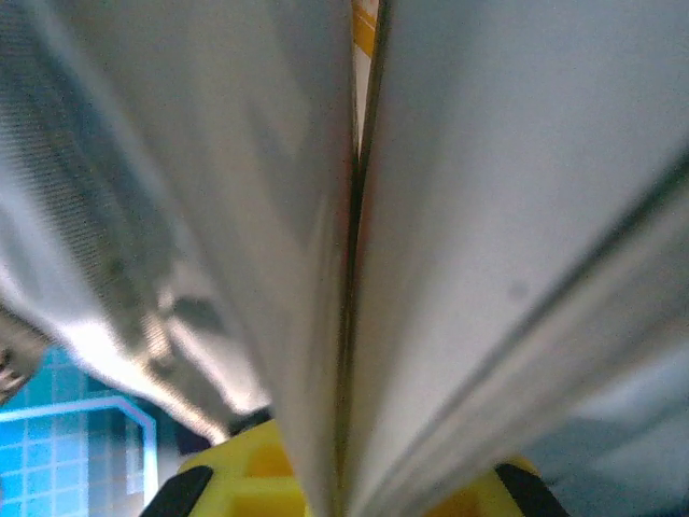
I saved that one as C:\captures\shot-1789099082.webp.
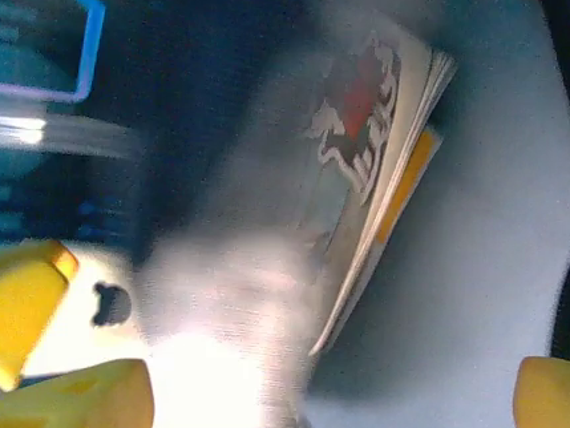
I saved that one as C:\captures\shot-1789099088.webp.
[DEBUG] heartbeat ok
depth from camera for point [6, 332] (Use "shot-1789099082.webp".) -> 118 mm.
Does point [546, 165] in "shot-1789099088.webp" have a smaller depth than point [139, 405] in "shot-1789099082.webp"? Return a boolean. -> True
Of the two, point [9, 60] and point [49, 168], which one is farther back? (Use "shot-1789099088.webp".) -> Point [49, 168].
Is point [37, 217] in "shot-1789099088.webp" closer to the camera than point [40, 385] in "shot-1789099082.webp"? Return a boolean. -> False
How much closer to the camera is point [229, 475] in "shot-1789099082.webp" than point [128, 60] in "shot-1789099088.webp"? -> 640 mm.
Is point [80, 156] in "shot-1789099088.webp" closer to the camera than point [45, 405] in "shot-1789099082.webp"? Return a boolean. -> False
